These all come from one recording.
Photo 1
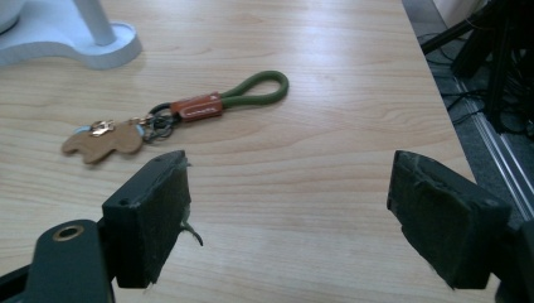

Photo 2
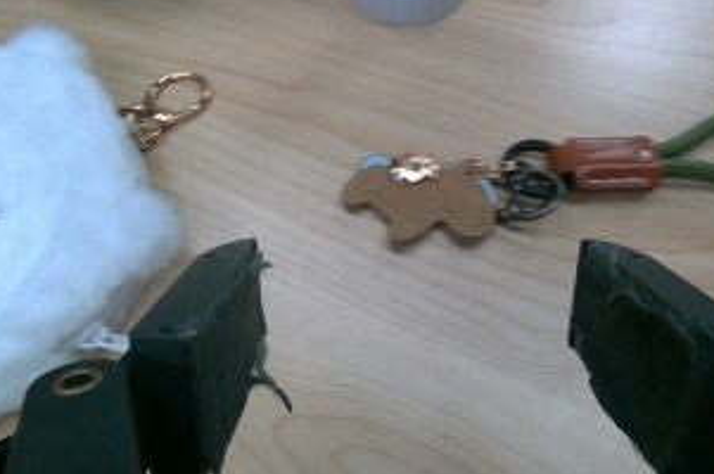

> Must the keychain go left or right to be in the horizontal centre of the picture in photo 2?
left
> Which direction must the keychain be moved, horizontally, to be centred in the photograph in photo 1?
right
